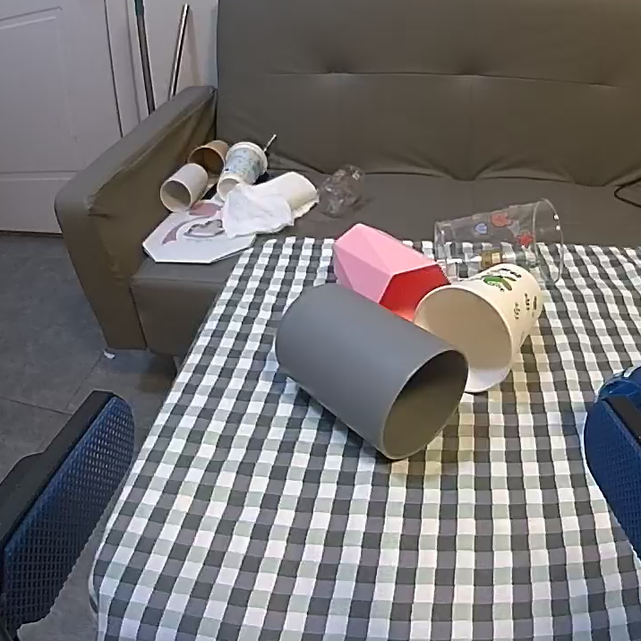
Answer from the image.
1. Reading this photo left to right like a line of text, which comes first, the white leaf-print cup near (486, 323) or the pink faceted cup near (383, 269)?
A) the white leaf-print cup B) the pink faceted cup
B)
2. Once the picture is given a quarter turn to the left, is the pink faceted cup near (383, 269) positioned lower or higher than the white leaf-print cup near (486, 323)?
A) lower B) higher
A)
3. With y measured upward from the image's bottom edge, which of the pink faceted cup near (383, 269) or the gray cup near (370, 381) comes first when sorting by y descending?
A) the pink faceted cup B) the gray cup
A)
4. Cropping slivers off the image's upper edge, which object is lost sooner, the gray cup near (370, 381) or the pink faceted cup near (383, 269)?
A) the pink faceted cup B) the gray cup
A)
